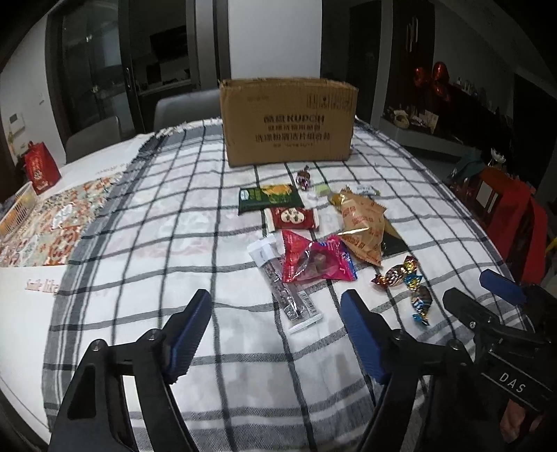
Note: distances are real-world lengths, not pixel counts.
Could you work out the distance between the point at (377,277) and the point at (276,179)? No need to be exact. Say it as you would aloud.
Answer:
Two hundred twenty-one millimetres
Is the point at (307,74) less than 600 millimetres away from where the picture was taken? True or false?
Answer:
False
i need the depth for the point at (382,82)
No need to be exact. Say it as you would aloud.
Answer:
One thousand eight hundred forty-five millimetres
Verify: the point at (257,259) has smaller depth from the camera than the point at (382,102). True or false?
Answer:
True
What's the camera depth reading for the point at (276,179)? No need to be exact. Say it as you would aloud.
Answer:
Three hundred forty-one millimetres
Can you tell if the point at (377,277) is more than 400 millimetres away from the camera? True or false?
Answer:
False
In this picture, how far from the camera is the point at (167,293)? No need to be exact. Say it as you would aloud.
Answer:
One hundred ninety-nine millimetres
